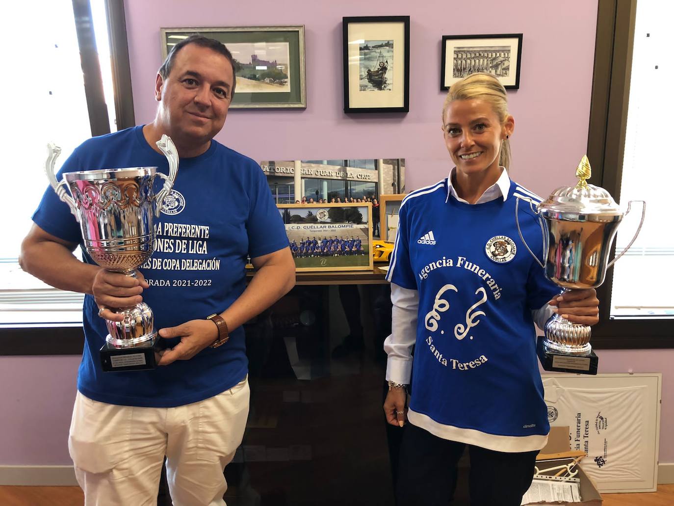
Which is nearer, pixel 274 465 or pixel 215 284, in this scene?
pixel 215 284

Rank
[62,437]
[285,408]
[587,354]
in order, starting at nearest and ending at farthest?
1. [587,354]
2. [285,408]
3. [62,437]

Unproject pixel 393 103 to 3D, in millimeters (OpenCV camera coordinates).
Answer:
(222, -589, 1684)

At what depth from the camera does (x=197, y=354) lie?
1094mm

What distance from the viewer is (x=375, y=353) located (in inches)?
60.6

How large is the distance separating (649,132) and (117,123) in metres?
2.15

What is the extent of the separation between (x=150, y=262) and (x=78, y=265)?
16 centimetres

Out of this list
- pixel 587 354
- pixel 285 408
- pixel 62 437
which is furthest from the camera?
pixel 62 437

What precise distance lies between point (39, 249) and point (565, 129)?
6.01ft

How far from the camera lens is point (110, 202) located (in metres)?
0.90

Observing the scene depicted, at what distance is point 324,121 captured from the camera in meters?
1.72

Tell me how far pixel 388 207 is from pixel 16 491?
6.82 ft

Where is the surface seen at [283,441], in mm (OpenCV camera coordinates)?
(-198, 702, 1588)

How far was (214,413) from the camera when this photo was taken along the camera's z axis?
1.12 meters

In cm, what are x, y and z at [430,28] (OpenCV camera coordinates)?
(36, -87, 164)

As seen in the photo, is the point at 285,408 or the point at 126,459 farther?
the point at 285,408

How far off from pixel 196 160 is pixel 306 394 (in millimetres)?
927

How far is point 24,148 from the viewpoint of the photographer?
1841 millimetres

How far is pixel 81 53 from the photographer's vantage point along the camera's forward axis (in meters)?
1.69

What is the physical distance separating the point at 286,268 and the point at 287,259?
28mm

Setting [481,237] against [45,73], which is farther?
[45,73]

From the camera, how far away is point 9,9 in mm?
1727

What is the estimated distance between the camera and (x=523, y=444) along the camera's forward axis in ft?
3.30
